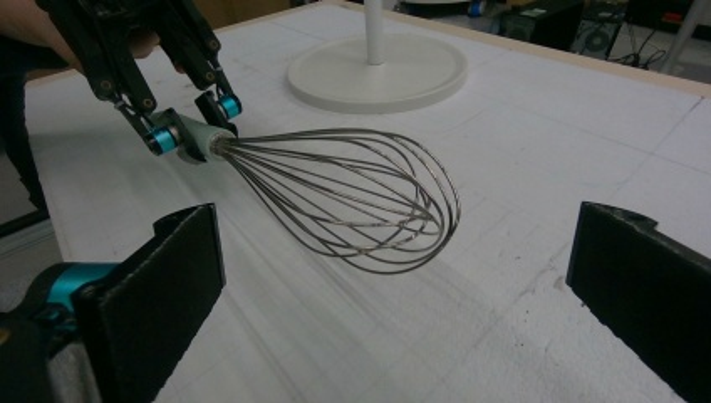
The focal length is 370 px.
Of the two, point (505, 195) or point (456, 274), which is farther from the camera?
point (505, 195)

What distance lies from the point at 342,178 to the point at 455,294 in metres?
0.13

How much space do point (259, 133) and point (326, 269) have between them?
0.18 m

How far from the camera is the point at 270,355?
0.587 ft

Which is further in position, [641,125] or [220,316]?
[641,125]

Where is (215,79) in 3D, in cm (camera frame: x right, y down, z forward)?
(-9.4, -8.1, 24.4)

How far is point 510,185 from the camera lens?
26.2 cm

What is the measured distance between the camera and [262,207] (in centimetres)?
26.4

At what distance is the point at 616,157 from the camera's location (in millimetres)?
278

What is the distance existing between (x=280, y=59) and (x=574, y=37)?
4.944 feet

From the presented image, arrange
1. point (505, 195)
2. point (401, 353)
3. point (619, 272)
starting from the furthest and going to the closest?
point (505, 195), point (401, 353), point (619, 272)

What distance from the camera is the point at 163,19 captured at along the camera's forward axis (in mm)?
226

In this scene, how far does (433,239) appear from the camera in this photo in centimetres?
22.9

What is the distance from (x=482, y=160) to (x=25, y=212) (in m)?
1.57

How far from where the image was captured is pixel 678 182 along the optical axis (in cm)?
25.1

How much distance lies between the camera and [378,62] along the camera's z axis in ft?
1.37

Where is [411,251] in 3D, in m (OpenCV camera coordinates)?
(0.034, 0.030, 0.222)
